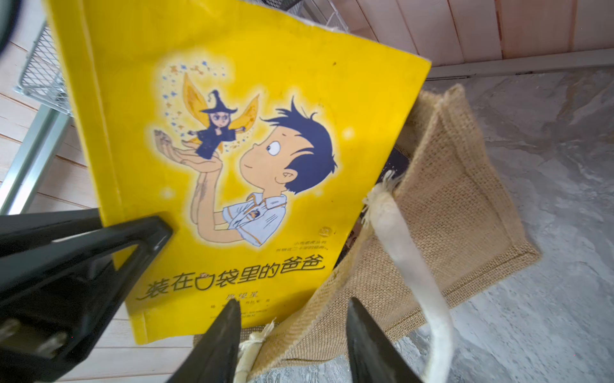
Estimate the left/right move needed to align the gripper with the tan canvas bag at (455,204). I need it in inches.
right: 4.0 inches
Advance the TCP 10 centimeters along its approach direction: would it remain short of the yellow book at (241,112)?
no
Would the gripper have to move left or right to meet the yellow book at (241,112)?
left
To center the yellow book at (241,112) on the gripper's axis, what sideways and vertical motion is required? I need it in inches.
left: 1.1 inches; up: 2.8 inches
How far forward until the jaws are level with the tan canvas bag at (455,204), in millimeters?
58 millimeters
